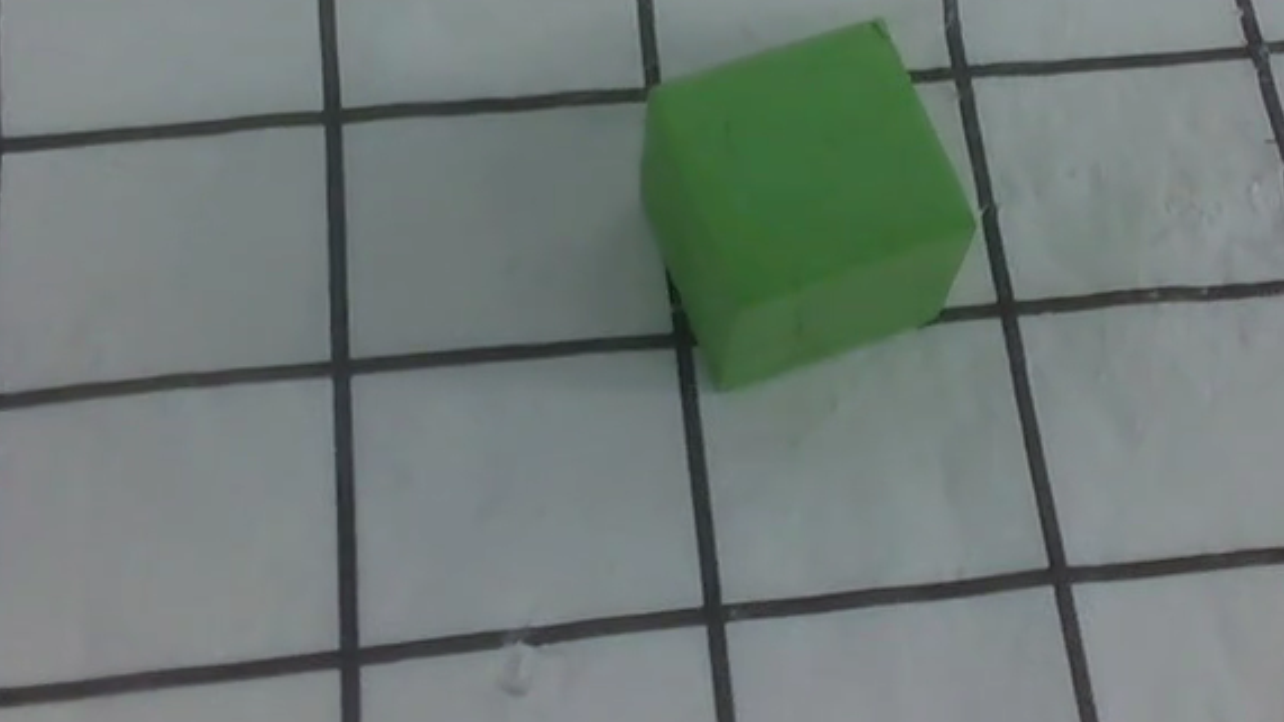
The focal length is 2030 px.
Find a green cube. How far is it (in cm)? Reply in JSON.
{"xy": [808, 208], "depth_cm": 26.9}
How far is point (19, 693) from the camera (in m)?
0.265
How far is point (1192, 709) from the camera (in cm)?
28.0
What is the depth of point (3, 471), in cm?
27.9
